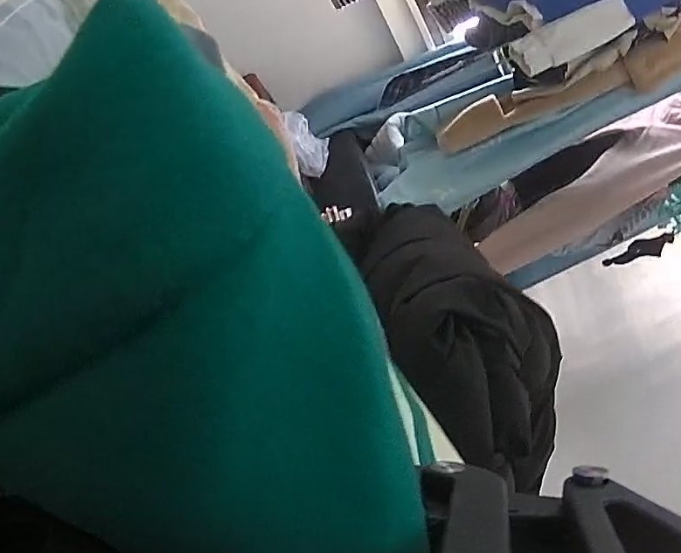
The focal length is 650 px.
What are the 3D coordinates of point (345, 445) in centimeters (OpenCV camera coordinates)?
(0.1, 2.1, 8.0)

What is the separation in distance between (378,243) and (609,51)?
1.075 metres

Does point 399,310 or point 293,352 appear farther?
point 399,310

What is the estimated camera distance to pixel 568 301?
2658 mm

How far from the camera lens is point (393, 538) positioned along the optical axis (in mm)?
81

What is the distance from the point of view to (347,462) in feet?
0.262

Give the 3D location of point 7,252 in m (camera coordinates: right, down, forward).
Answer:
(-0.040, -0.003, 0.071)

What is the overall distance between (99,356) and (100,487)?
0.016m

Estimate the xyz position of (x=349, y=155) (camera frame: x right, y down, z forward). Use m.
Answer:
(0.034, -0.436, 2.334)

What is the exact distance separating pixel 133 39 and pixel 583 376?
2548 millimetres

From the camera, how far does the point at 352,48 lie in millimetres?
2483

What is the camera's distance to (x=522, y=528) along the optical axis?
98 millimetres

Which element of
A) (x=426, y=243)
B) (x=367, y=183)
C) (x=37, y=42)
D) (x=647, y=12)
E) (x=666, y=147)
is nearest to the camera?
(x=37, y=42)

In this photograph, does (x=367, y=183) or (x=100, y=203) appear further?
(x=367, y=183)

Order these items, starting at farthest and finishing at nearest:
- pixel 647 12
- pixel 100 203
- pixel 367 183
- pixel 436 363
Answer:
1. pixel 367 183
2. pixel 647 12
3. pixel 436 363
4. pixel 100 203

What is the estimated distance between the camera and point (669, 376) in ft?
7.218

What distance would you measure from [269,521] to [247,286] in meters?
0.029

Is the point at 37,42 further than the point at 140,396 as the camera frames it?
Yes

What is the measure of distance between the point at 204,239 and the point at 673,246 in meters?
2.892

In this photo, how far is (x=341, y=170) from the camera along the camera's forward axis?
2.262 m

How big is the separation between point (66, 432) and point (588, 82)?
1.735 metres

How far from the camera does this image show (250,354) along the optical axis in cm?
7.6

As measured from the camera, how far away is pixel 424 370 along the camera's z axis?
0.537 m
